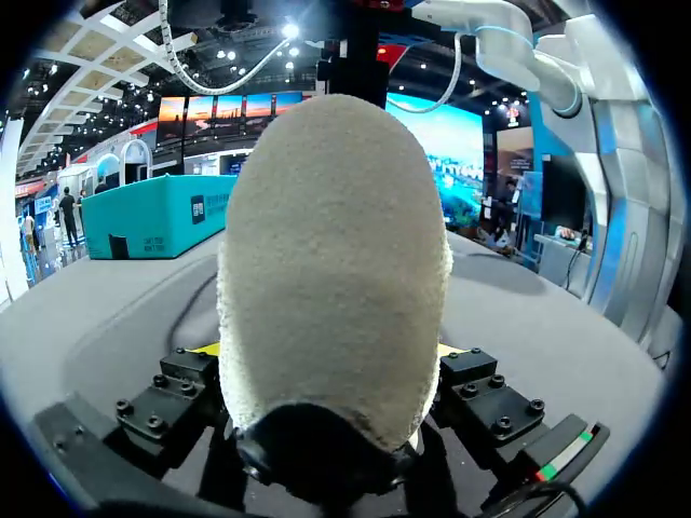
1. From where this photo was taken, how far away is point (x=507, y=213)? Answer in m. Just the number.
3.14
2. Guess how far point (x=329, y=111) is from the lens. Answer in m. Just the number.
0.05
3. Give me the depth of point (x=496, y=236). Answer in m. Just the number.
3.44
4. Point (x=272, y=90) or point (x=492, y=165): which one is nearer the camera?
point (x=492, y=165)
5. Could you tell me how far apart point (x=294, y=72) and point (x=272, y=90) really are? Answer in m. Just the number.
0.66
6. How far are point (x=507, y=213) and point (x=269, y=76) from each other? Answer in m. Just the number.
5.76
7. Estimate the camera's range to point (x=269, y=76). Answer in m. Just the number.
3.89
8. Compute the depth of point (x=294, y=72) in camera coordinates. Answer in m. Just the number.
3.94
